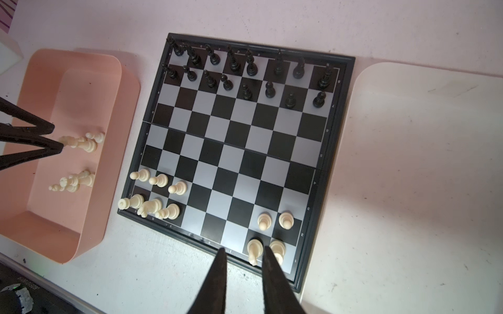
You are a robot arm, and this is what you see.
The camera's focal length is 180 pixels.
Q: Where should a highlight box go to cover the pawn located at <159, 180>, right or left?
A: left
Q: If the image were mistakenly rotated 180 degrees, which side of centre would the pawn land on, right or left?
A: right
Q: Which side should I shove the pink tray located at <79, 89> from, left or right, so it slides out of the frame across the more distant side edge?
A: left
